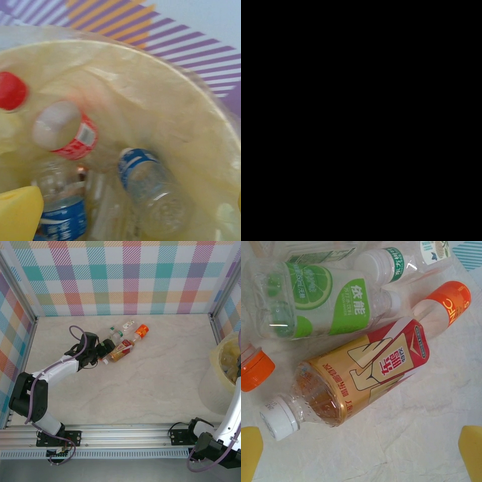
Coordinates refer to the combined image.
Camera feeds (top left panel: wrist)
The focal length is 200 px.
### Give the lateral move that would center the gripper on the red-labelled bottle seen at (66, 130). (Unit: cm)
7.9 centimeters to the left

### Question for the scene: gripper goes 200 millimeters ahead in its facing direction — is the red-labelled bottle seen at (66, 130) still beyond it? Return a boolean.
false

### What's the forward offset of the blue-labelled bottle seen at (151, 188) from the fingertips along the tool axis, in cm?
approx. 11.1 centimeters

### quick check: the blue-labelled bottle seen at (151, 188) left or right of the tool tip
right

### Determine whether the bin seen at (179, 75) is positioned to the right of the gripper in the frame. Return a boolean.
true

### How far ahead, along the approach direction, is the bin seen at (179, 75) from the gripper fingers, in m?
approx. 0.109 meters

